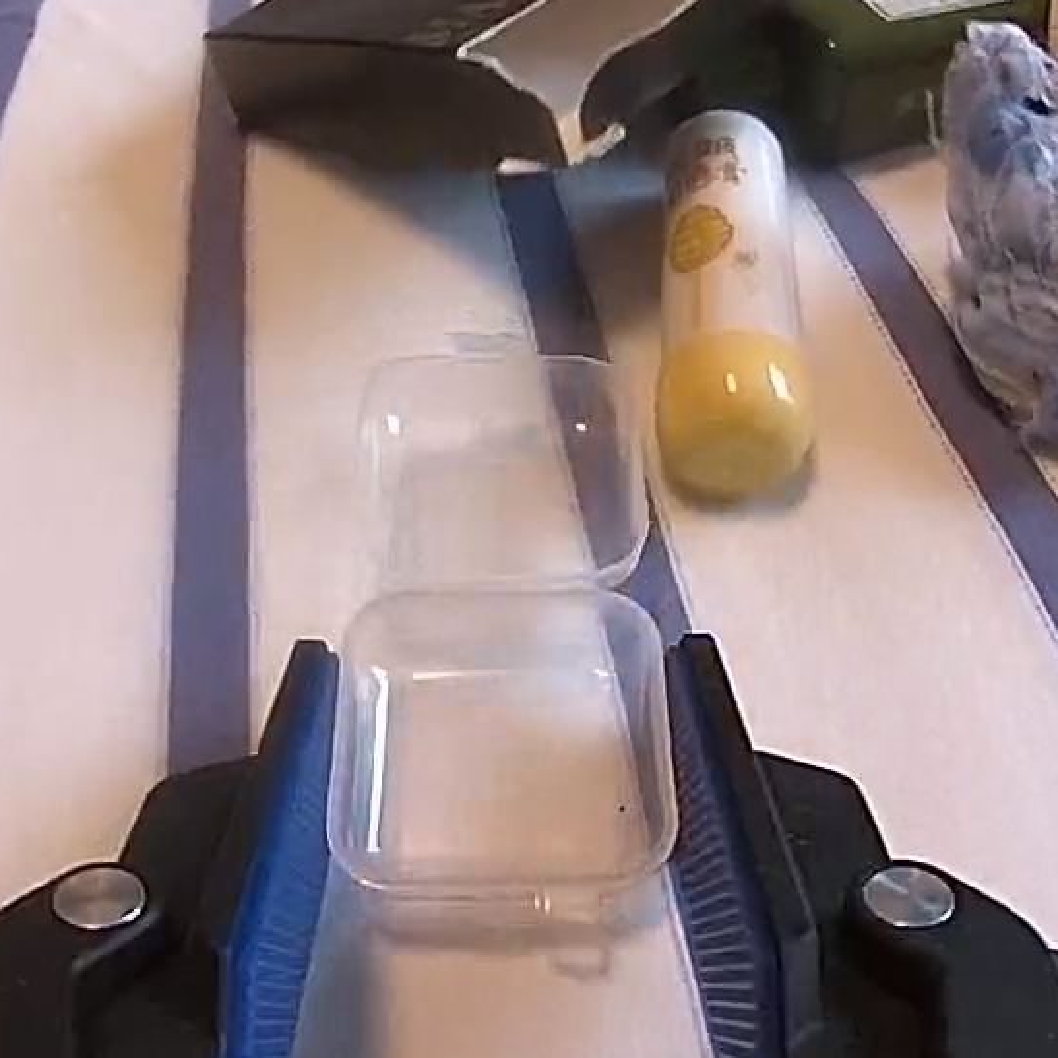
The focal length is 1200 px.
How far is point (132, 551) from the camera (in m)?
0.148
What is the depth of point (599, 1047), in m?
0.103
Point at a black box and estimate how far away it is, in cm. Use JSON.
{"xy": [500, 31], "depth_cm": 16.6}
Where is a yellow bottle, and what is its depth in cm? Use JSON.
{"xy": [737, 425], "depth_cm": 14.6}
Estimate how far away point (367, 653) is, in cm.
13.0
